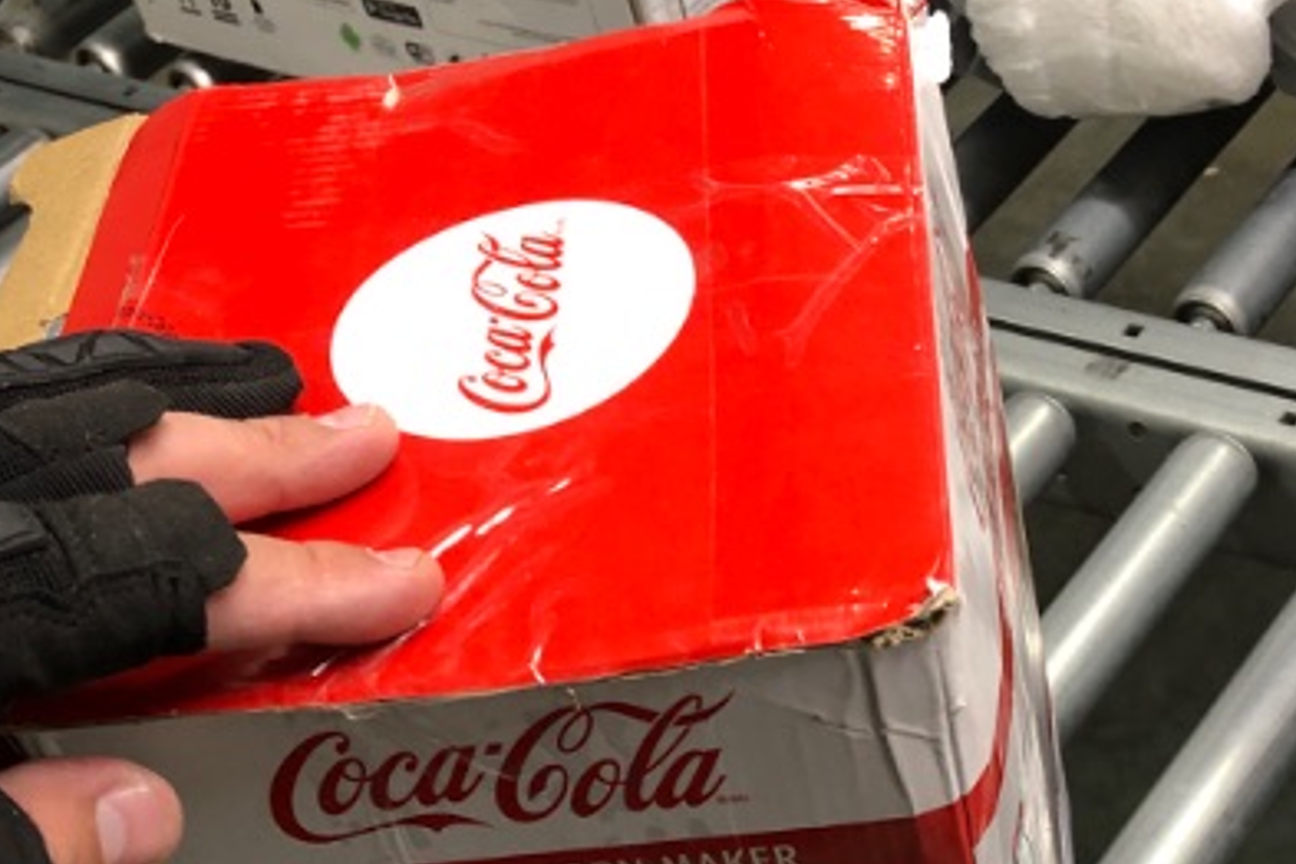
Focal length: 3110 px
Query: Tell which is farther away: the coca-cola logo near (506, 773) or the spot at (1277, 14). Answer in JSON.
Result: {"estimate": "spot at (1277, 14)"}
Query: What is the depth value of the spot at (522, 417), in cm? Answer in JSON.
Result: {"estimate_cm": 74.7}
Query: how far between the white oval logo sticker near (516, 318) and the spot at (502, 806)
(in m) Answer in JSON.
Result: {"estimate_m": 0.133}
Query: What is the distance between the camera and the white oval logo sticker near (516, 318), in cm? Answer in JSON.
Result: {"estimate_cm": 76.6}
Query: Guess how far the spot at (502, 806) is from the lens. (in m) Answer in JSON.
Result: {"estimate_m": 0.713}
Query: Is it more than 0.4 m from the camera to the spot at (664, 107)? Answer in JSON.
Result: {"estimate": true}
